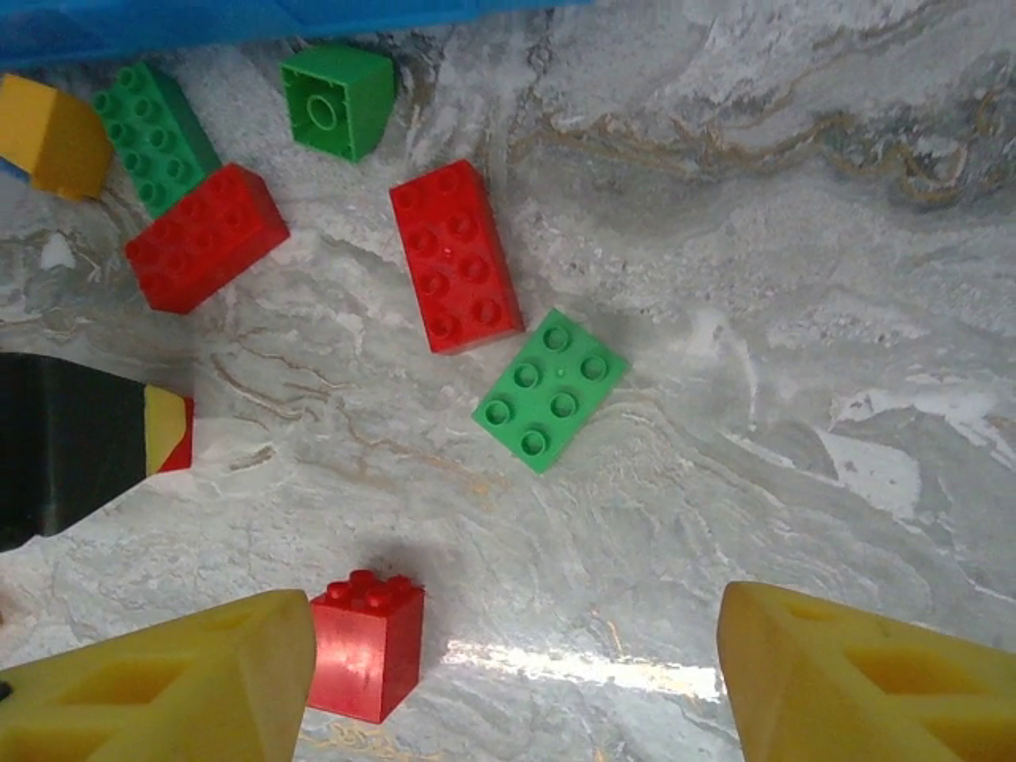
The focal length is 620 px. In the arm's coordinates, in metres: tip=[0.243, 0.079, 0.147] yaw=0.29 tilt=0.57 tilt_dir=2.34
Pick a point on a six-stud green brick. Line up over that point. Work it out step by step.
Six-stud green brick: at (562, 373)
Going straight down, the gripper lands at: (621, 501)
Offset right in the image ≈ -0.016 m
Offset up in the image ≈ 0.045 m
Image right, in the arm's axes = (cos(yaw), sin(yaw)) = (cos(0.29), sin(0.29)) = (0.958, 0.286)
Image up, in the arm's axes = (-sin(yaw), cos(yaw)) = (-0.286, 0.958)
Move = offset right × image right + offset up × image up = -0.016 × (0.958, 0.286) + 0.045 × (-0.286, 0.958) = (-0.028, 0.039) m
New position = tip + move = (0.243, 0.079) + (-0.028, 0.039) = (0.215, 0.118) m
Distance to move = √((-0.028)² + 0.039²) = 0.048 m
Lined up before moving (within 0.02 m)? 0.048 ≥ 0.02, so no
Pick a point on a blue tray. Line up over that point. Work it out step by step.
Blue tray: at (40, 30)
Going straight down, the gripper lands at: (621, 501)
Offset right in the image ≈ -0.216 m
Offset up in the image ≈ 0.186 m
Image right, in the arm's axes = (cos(yaw), sin(yaw)) = (cos(0.29), sin(0.29)) = (0.958, 0.286)
Image up, in the arm's axes = (-sin(yaw), cos(yaw)) = (-0.286, 0.958)
Move = offset right × image right + offset up × image up = -0.216 × (0.958, 0.286) + 0.186 × (-0.286, 0.958) = (-0.260, 0.116) m
New position = tip + move = (0.243, 0.079) + (-0.260, 0.116) = (-0.017, 0.195) m
Distance to move = √((-0.260)² + 0.116²) = 0.285 m
Lined up before moving (within 0.02 m)? 0.285 ≥ 0.02, so no
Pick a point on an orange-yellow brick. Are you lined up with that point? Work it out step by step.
Orange-yellow brick: at (54, 138)
Going straight down, the gripper lands at: (621, 501)
Offset right in the image ≈ -0.232 m
Offset up in the image ≈ 0.154 m
Image right, in the arm's axes = (cos(yaw), sin(yaw)) = (cos(0.29), sin(0.29)) = (0.958, 0.286)
Image up, in the arm's axes = (-sin(yaw), cos(yaw)) = (-0.286, 0.958)
Move = offset right × image right + offset up × image up = -0.232 × (0.958, 0.286) + 0.154 × (-0.286, 0.958) = (-0.266, 0.081) m
New position = tip + move = (0.243, 0.079) + (-0.266, 0.081) = (-0.023, 0.160) m
Distance to move = √((-0.266)² + 0.081²) = 0.278 m
Lined up (within 0.02 m)? 0.278 ≥ 0.02, so no
